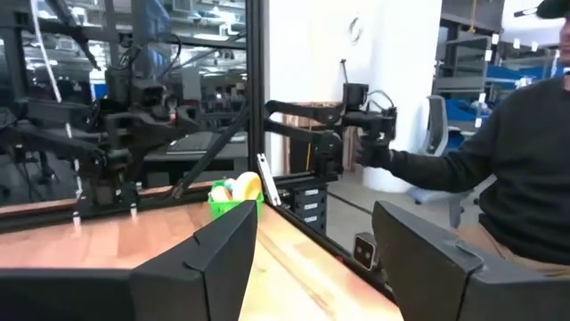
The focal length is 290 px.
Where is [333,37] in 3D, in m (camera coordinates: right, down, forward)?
(0.487, -1.332, 3.050)

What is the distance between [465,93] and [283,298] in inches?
140.08

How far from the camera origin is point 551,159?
2.041 ft

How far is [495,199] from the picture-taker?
728 millimetres

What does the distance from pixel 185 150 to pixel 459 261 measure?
104.2cm

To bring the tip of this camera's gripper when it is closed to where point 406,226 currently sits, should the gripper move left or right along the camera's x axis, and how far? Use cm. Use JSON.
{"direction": "right", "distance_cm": 2.4}

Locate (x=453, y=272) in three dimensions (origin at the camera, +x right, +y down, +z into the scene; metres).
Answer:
(0.036, 0.024, 0.062)

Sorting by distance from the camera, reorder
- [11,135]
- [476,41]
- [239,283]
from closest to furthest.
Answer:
1. [239,283]
2. [11,135]
3. [476,41]

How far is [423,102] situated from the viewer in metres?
2.968

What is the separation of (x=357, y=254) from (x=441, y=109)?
2938 mm

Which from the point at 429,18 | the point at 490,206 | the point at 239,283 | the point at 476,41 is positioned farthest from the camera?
the point at 476,41

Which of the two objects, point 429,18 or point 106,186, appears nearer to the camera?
point 106,186

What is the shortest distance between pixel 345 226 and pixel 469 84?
223.7cm

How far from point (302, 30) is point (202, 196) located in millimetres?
2754

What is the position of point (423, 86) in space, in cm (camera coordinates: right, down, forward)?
(138.4, -78.8, 292.2)

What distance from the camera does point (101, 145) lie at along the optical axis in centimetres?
60.7

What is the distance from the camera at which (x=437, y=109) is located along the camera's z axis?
2972 millimetres

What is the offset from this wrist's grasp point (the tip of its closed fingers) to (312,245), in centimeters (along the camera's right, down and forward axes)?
(3.6, 13.6, 43.5)

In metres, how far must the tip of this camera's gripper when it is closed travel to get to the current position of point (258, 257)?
0.421

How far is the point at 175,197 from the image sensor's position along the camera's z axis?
0.712 meters

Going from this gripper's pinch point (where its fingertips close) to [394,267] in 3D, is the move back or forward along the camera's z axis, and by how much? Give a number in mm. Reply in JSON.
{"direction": "back", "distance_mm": 21}

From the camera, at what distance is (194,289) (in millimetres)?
54

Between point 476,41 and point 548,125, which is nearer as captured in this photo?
point 548,125

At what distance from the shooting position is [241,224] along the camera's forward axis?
0.083 meters

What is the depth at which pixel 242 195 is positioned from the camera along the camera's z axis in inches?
24.07

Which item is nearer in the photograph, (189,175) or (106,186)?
(106,186)

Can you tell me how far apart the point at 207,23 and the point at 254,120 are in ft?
9.454
